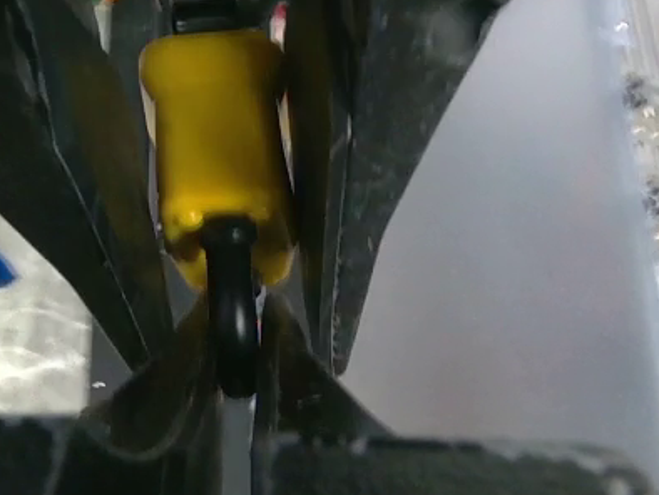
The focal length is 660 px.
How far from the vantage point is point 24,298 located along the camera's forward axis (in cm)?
35.4

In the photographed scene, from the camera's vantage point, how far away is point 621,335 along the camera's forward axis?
60.8 centimetres

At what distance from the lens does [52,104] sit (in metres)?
0.07

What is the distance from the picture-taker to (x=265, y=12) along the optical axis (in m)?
0.13

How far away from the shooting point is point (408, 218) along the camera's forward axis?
0.51 metres

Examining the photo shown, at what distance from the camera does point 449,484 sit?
0.04 m

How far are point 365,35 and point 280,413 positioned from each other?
0.05 meters

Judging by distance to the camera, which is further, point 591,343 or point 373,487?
point 591,343

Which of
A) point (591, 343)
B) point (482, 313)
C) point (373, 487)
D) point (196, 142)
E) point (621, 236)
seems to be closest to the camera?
point (373, 487)

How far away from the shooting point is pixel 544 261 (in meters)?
0.58

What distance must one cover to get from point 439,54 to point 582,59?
27.05 inches

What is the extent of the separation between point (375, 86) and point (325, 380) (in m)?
0.04

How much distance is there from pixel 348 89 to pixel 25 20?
1.37 inches

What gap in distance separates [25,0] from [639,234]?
0.69m

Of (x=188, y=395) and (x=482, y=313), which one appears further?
(x=482, y=313)

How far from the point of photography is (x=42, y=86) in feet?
0.21

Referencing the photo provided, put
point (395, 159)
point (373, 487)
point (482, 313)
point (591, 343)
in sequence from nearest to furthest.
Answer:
1. point (373, 487)
2. point (395, 159)
3. point (482, 313)
4. point (591, 343)

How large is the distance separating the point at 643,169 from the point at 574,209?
13.2 centimetres

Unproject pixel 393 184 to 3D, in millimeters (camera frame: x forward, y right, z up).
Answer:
(87, 8, 8)

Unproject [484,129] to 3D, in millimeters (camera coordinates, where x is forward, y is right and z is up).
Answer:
(579, 134, 103)

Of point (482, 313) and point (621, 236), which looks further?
point (621, 236)

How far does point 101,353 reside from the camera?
1.219ft

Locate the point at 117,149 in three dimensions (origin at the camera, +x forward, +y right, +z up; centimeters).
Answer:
(9.4, -3.1, 1.4)
